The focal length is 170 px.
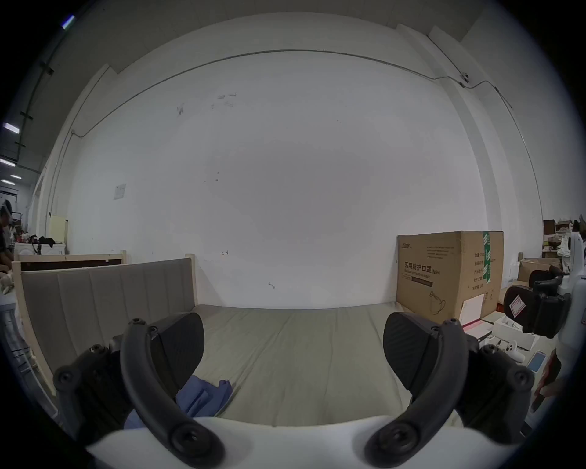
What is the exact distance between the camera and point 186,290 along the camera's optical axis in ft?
3.249

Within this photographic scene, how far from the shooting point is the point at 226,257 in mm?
1157

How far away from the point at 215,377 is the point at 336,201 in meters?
1.173

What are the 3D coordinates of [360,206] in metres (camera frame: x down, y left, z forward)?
(-0.205, -0.478, 1.165)

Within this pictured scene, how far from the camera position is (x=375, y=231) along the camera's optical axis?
1.155m

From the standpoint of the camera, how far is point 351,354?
551 mm

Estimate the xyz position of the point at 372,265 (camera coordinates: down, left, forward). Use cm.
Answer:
(21.7, -56.4, 114.4)

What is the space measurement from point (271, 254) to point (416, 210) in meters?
1.170

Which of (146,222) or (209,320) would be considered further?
(146,222)

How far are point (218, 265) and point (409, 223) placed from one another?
1462 millimetres

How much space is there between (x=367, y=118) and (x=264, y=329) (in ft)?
5.700

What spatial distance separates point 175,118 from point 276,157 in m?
1.259

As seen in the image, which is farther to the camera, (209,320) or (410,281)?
(410,281)

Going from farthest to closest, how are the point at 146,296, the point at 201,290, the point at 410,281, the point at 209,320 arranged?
the point at 201,290
the point at 410,281
the point at 209,320
the point at 146,296

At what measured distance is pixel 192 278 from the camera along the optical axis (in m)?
1.093

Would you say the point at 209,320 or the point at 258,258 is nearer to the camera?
the point at 209,320

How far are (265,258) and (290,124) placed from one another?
106.0 cm

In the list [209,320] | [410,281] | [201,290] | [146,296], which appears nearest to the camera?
[146,296]

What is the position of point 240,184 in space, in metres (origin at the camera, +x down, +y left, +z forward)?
(-0.367, 0.384, 1.183)

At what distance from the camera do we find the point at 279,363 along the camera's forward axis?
524 millimetres

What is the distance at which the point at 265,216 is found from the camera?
1.169 meters

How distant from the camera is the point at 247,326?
827 mm

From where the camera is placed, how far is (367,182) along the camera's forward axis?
1.172m
